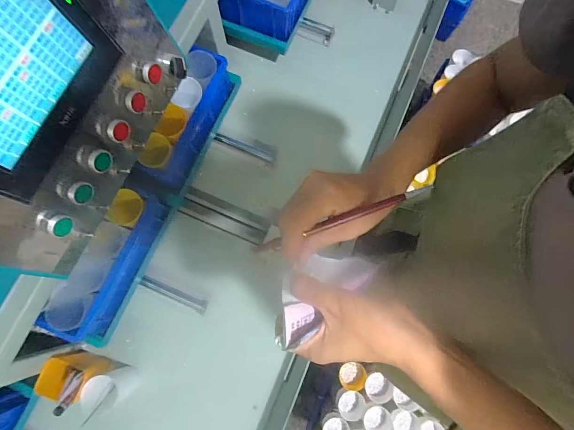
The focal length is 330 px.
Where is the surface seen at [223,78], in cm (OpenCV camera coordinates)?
(-13.1, -28.1, 67.0)

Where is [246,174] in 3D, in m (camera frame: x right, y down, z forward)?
(-0.092, -0.092, 0.738)

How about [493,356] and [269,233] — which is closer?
[493,356]

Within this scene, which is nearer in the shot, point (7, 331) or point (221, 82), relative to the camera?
point (7, 331)

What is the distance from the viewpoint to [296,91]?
2.620 feet

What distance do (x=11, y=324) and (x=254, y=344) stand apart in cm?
41.2

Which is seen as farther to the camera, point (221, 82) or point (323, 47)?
point (323, 47)

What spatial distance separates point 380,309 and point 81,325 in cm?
51.9

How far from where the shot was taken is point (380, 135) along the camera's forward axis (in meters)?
0.761

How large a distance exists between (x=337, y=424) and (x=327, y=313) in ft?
2.134

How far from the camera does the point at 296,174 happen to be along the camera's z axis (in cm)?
73.7

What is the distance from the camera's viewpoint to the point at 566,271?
0.637 feet

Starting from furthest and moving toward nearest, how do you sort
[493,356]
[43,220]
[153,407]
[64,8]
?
1. [153,407]
2. [43,220]
3. [64,8]
4. [493,356]

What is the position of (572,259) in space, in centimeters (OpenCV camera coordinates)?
(16.9, 2.6, 19.2)

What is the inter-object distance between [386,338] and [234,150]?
1.896 ft

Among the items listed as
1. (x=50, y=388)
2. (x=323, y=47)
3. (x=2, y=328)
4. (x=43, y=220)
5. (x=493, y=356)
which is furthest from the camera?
(x=323, y=47)

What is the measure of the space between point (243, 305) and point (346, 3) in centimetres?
79.0

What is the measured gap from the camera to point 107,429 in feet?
2.036

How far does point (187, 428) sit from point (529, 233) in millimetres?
694

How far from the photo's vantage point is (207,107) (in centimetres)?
65.6

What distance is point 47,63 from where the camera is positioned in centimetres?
31.1

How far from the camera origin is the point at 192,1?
55.7 centimetres

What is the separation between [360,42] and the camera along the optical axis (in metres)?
0.823
